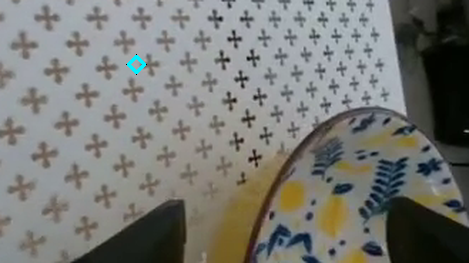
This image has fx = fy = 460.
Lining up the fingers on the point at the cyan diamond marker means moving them 5 cm left and 2 cm up.
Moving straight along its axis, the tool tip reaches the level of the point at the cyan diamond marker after 7 cm.
